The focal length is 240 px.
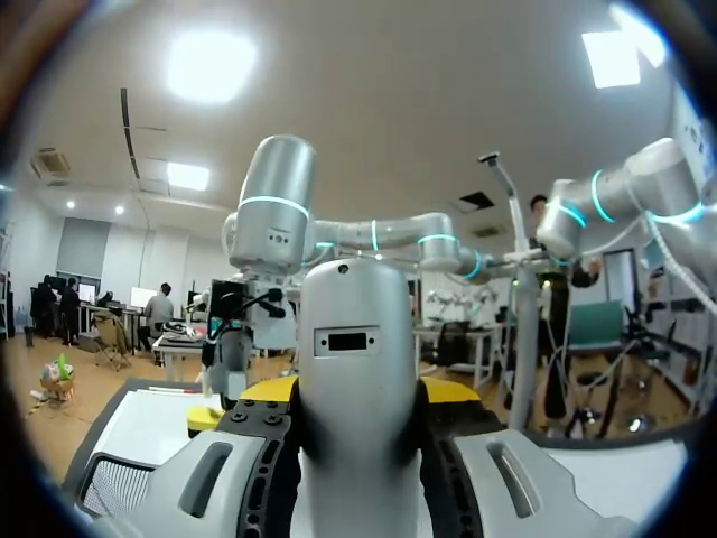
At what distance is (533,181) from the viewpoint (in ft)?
7.522

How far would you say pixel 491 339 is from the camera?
123.14 inches

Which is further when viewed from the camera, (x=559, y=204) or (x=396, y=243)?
(x=396, y=243)

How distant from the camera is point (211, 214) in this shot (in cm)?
333.4

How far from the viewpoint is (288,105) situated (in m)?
1.568

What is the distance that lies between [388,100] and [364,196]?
5.738 feet

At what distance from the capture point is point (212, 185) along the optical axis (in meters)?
2.664

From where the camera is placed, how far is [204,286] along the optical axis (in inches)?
161.47

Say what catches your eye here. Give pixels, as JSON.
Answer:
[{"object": "probe", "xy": [359, 381]}]

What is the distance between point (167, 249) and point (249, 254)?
508.5 cm

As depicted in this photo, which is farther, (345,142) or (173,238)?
(173,238)

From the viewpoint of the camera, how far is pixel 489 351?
308.0 centimetres

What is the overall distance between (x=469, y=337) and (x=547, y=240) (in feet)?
8.548

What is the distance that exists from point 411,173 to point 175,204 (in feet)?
11.748

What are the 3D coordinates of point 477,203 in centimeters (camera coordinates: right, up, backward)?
(171.3, 111.9, -317.5)

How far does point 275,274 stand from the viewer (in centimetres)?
26.8

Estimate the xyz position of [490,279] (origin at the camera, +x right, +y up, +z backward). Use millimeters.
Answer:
(557, -9, -948)

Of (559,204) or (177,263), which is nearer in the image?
(559,204)
